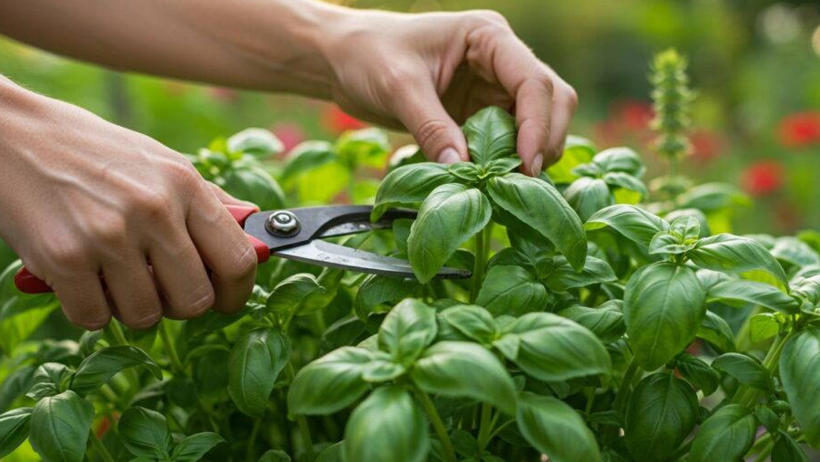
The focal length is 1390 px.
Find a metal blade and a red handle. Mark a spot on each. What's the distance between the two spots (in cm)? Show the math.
Metal blade: at (357, 260), depth: about 65.1 cm
Red handle: at (234, 210), depth: about 67.2 cm
Gap in the image plane: about 6.4 cm
Depth gap = 67.2 - 65.1 = 2.1 cm
Total distance = sqrt(gap in the image plane^2 + depth gap^2) = sqrt(6.4^2 + 2.1^2) = 6.7 cm
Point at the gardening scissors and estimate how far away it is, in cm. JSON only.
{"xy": [305, 242], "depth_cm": 67.9}
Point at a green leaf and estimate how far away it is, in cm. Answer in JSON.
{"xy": [662, 312], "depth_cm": 57.6}
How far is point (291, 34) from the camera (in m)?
0.833
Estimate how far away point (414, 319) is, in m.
0.556
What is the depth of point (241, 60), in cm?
85.6
